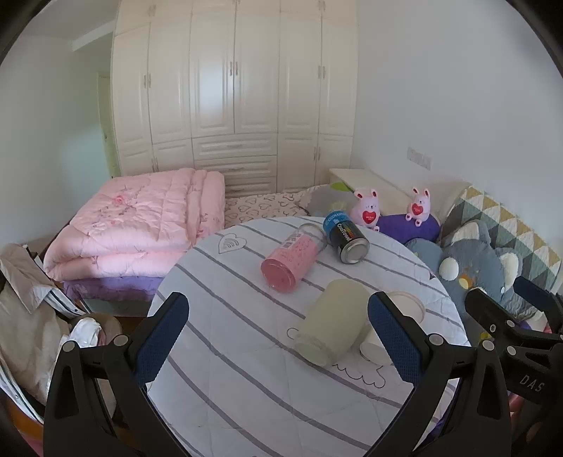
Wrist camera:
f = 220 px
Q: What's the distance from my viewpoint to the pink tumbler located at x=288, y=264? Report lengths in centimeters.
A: about 33.2 cm
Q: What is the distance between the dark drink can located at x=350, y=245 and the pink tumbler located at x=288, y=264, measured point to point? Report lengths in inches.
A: about 5.5 in
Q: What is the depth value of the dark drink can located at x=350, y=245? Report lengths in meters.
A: about 0.395 m
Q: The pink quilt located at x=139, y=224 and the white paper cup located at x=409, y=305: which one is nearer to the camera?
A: the white paper cup
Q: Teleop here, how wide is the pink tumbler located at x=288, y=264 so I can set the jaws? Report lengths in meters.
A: about 0.062 m
